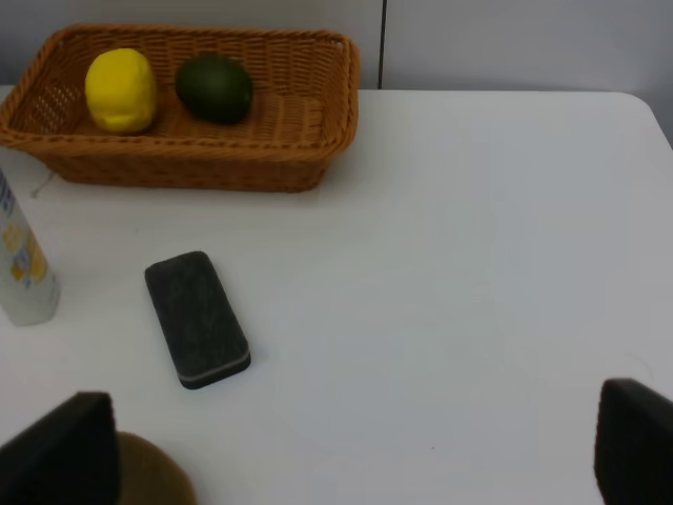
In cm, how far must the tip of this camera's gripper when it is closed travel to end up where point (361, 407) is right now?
31.0

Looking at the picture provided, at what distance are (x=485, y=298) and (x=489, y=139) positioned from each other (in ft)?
0.686

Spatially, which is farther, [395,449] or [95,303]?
[95,303]

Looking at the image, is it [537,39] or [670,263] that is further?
[537,39]

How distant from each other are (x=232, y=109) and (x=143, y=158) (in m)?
0.118

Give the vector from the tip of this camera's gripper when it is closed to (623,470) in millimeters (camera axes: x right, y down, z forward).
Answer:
(44, 5, -12)

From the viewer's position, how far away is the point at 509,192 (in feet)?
1.883

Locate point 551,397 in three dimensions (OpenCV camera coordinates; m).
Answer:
(0.145, 0.094, 0.427)

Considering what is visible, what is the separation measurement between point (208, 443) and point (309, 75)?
0.389 m

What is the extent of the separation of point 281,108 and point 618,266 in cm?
35.2

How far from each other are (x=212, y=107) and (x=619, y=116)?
41.1cm

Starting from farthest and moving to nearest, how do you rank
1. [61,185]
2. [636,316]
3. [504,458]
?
[61,185] > [636,316] > [504,458]

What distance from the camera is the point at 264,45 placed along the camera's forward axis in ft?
2.044

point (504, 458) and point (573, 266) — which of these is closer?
point (504, 458)

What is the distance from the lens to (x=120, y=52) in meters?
0.580

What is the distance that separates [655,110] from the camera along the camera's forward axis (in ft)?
2.322

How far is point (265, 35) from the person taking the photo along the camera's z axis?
0.615m

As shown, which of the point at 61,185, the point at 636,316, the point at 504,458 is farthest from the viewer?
the point at 61,185

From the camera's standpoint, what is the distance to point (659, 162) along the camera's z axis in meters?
0.602

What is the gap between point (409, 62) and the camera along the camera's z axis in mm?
683

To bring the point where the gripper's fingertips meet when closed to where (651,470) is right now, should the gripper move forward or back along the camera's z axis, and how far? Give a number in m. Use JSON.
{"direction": "back", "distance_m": 0.021}

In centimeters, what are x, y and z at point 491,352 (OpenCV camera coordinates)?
(11.2, 6.8, 45.2)

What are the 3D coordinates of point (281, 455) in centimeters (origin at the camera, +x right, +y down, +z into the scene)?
(-3.3, 12.4, 39.9)

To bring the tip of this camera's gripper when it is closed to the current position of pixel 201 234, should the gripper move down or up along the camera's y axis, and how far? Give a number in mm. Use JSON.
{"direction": "up", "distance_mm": 50}

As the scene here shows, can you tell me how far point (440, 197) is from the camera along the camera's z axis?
570 mm

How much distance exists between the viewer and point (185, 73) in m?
0.597

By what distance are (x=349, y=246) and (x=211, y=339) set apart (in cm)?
14.8
